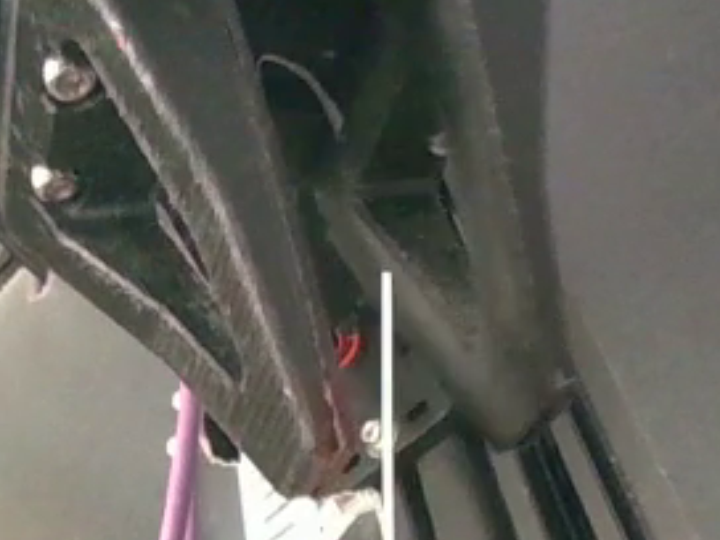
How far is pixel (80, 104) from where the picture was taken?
14.8 cm
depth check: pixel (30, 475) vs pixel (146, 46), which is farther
Pixel (30, 475)
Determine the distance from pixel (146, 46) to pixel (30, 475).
54.3 cm
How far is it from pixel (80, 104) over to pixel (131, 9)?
2.9 cm
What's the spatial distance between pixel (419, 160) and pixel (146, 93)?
6.1 cm
